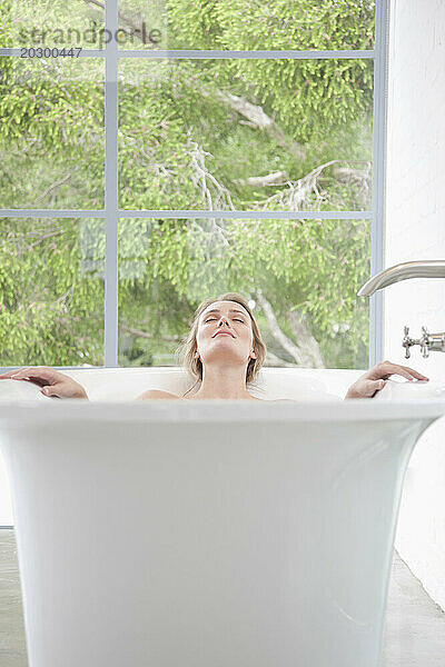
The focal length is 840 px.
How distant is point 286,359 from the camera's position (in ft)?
11.1

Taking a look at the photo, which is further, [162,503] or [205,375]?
[205,375]

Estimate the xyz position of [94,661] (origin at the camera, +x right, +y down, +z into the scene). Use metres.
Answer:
(-0.22, 0.55, 1.40)

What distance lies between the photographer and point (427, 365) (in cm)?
243

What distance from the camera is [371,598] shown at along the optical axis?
4.75ft

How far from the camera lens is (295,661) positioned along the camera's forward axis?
1.39 metres

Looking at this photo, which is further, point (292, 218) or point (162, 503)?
point (292, 218)

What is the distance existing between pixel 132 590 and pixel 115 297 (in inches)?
83.4

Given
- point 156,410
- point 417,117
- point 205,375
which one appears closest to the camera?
point 156,410

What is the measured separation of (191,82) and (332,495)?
2439 millimetres

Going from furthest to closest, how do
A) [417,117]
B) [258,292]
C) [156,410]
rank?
[258,292], [417,117], [156,410]

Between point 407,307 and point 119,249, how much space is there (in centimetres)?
122

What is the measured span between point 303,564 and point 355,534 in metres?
0.10

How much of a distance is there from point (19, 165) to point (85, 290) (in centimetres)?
57

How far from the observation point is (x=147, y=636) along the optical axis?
4.47 feet

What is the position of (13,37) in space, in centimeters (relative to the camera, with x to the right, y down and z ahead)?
(-85, -120, 340)

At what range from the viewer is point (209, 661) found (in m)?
1.36

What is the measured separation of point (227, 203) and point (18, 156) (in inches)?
34.1

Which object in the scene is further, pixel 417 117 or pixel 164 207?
pixel 164 207

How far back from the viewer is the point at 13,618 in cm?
215

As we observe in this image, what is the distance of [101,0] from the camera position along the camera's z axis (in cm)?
339

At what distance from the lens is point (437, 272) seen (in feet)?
5.75

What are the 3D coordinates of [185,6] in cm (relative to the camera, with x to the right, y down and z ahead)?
(-15, -133, 340)
